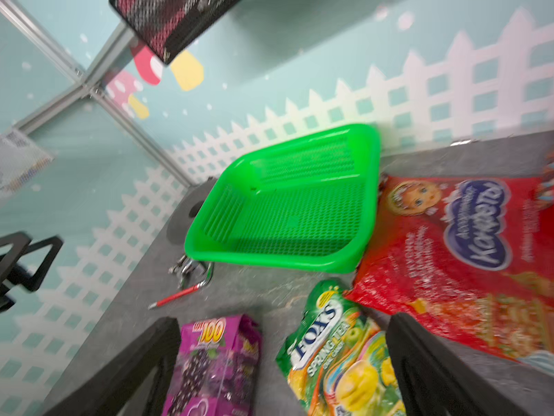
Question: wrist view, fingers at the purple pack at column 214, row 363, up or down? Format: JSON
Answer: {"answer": "down"}

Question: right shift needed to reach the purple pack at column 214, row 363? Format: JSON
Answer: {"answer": false}

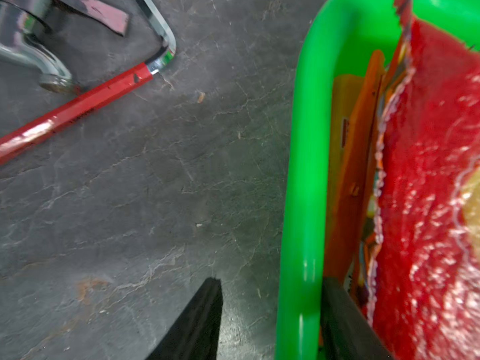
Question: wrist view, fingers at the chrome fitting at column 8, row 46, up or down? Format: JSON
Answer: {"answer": "up"}

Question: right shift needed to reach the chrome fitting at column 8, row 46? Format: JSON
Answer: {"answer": false}

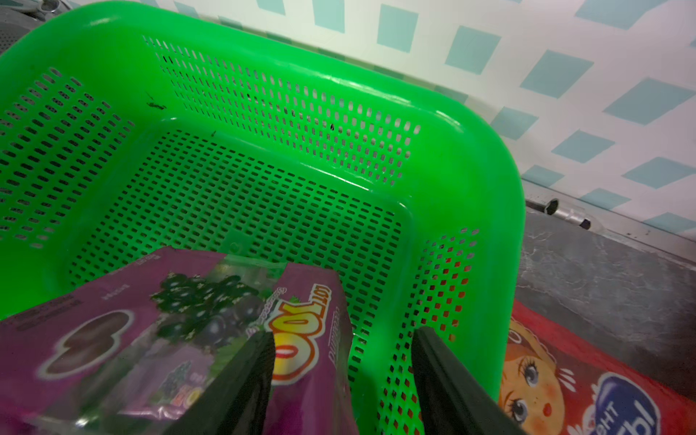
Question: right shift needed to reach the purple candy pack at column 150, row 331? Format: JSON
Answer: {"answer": false}

